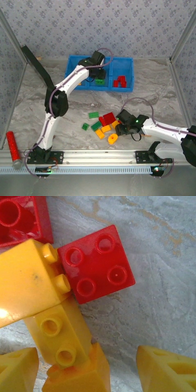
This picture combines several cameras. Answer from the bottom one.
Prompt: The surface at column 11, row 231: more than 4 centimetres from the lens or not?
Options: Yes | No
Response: Yes

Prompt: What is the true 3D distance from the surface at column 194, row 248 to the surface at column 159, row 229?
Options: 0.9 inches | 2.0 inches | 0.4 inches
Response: 0.9 inches

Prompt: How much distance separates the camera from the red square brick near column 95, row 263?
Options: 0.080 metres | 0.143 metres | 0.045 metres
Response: 0.080 metres

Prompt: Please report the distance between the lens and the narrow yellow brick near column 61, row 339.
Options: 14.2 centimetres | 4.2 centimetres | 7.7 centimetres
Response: 7.7 centimetres

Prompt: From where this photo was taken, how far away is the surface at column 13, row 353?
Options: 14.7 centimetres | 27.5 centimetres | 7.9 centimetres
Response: 7.9 centimetres

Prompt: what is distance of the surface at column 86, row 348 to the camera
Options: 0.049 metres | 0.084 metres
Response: 0.084 metres

